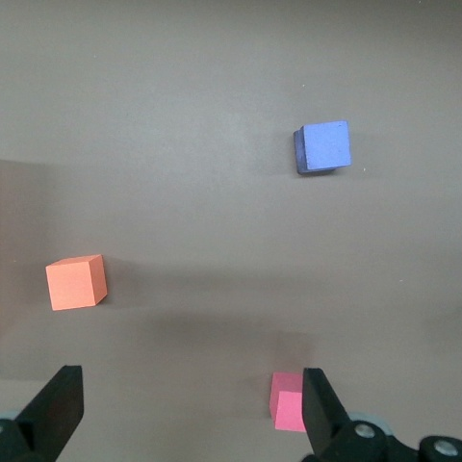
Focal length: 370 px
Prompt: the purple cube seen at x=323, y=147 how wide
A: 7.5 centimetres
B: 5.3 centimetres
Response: A: 7.5 centimetres

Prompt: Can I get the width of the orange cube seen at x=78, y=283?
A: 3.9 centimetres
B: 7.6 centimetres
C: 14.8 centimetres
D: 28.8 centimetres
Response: B: 7.6 centimetres

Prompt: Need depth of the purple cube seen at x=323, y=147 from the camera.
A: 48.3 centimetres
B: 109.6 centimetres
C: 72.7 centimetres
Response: A: 48.3 centimetres

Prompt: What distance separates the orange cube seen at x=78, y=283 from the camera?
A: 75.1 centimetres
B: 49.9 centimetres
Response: B: 49.9 centimetres

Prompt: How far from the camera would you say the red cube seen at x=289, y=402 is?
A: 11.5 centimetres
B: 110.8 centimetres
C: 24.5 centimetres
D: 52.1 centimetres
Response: D: 52.1 centimetres

